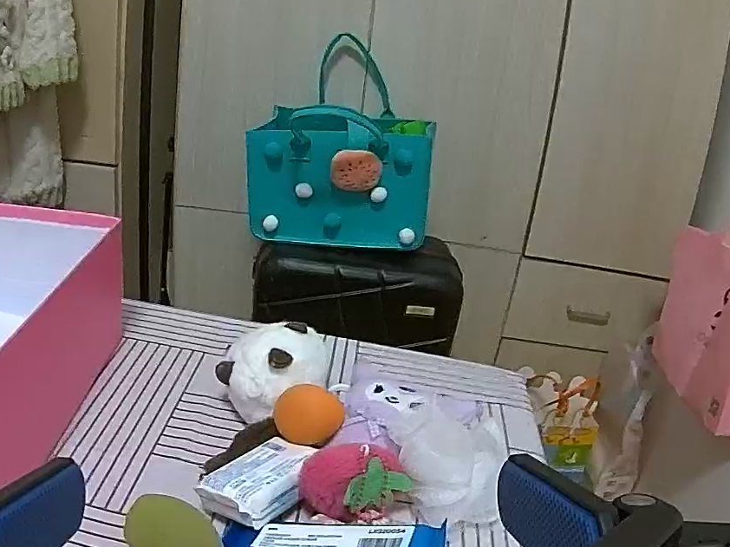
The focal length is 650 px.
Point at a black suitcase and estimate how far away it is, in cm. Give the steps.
Position in the image: (357, 294)
Endpoints: (253, 264), (462, 301)
Apparent size = √((462 - 253)² + (301 - 264)²) = 212 px
Real size ≈ 35.6 cm
Depth = focal length × real size / apparent size = 650 × 35.6 / 212 = 109.2 cm
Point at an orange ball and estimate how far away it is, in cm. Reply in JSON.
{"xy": [309, 415], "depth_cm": 41.6}
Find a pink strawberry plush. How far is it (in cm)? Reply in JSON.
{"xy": [357, 480], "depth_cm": 36.1}
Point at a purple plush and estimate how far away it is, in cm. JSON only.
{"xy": [387, 406], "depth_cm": 44.6}
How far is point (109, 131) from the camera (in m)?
1.347
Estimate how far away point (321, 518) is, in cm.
36.5
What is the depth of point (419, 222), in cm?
105.6
